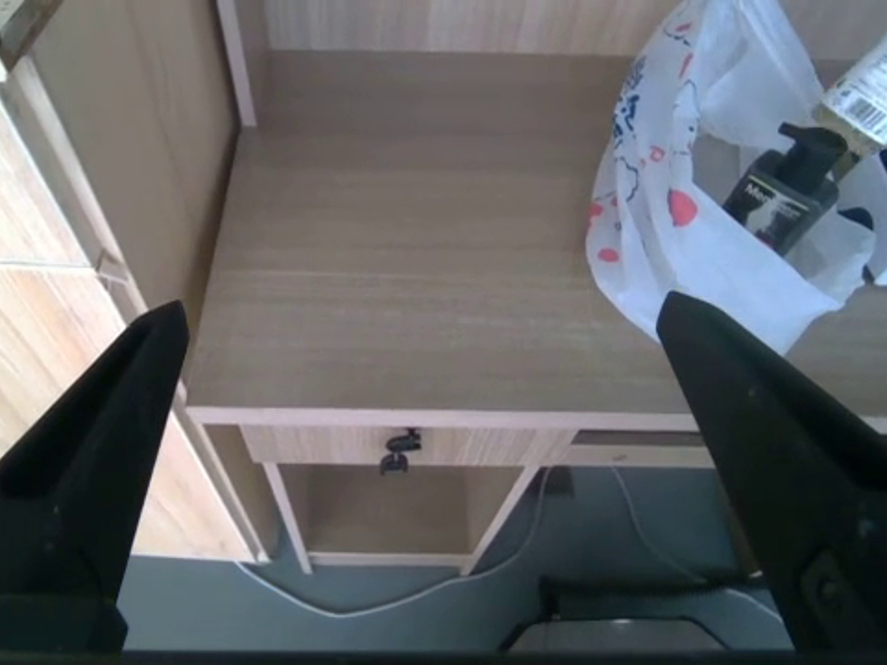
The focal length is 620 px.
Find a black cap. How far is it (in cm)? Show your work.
Pixel: (821, 146)
Edges: (807, 194), (814, 128)
Size in pixels = √((814 - 807)² + (194 - 128)²) = 66 px
True size ≈ 4.5 cm
Distance from the camera = focal length × true size / size in pixels = 620 × 4.5 / 66 = 42.3 cm
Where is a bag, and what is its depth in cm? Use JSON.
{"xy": [669, 224], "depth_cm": 44.2}
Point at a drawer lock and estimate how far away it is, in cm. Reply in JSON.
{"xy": [403, 444], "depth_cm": 48.7}
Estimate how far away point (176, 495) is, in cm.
74.6
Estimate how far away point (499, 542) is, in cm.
107.3
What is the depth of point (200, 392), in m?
0.46
